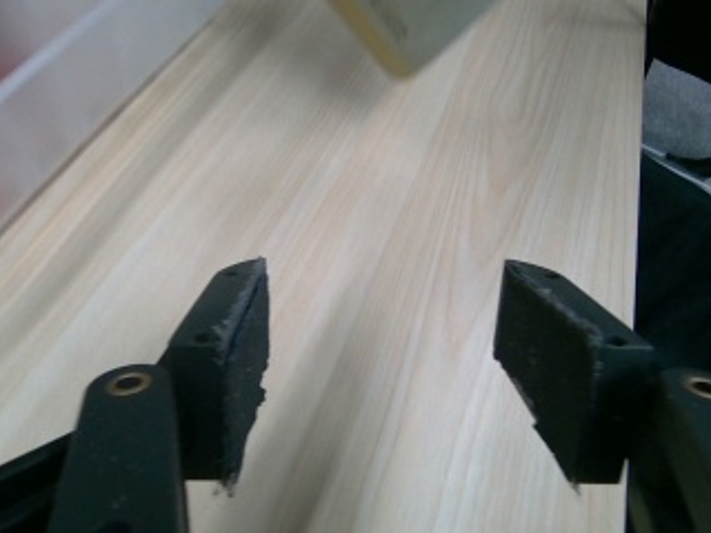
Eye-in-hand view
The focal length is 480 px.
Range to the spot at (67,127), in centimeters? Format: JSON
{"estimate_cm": 16.2}
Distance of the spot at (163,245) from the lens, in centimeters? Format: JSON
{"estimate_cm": 17.0}
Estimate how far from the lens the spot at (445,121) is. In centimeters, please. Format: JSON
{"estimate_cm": 23.6}
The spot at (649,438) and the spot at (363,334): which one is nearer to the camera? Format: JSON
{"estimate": "spot at (649,438)"}
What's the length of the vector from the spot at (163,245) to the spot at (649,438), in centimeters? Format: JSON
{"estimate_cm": 15.3}
